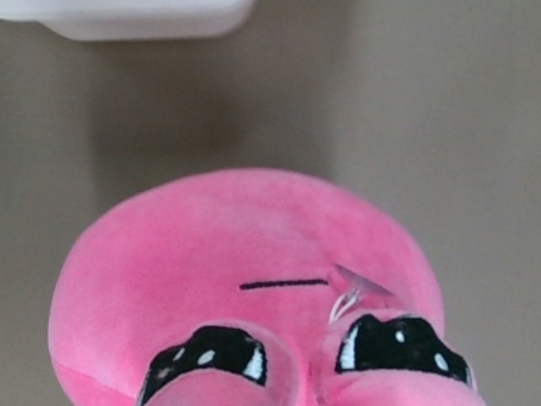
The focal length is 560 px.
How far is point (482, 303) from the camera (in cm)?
50.0
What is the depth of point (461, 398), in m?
0.164
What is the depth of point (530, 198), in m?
0.491
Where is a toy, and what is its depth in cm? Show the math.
Position in the image: (261, 312)
Endpoints: (65, 390), (438, 290)
Span in pixels = √((438 - 65)² + (390 - 290)²) = 386 px
True span ≈ 16.2 cm
Distance from the camera = focal length · true span / span in pixels = 560 · 16.2 / 386 = 23.5 cm
